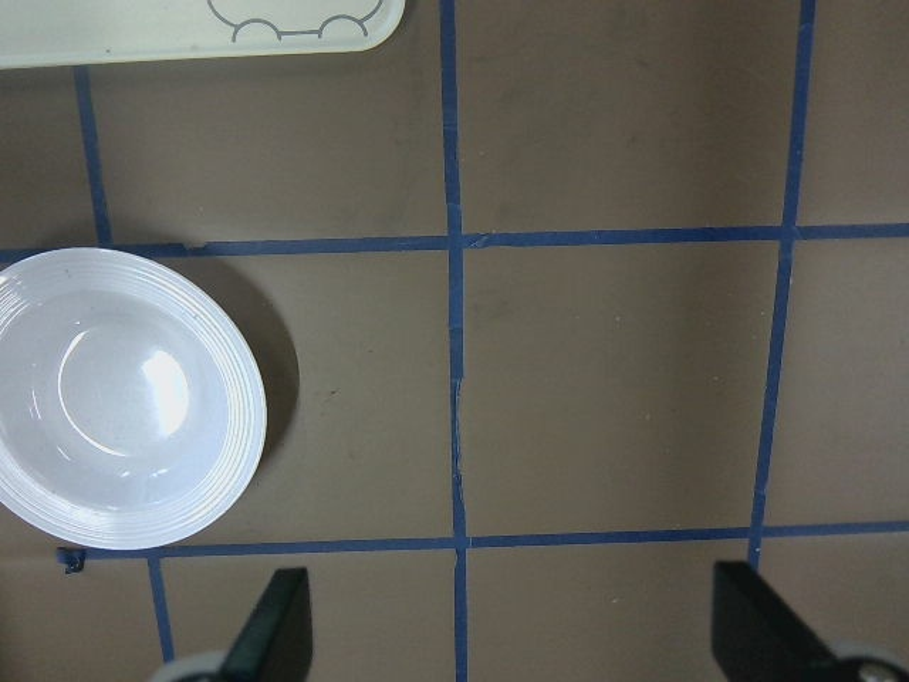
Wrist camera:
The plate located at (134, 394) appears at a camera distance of 48.4 centimeters.
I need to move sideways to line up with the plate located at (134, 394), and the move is 25.0 centimeters left.
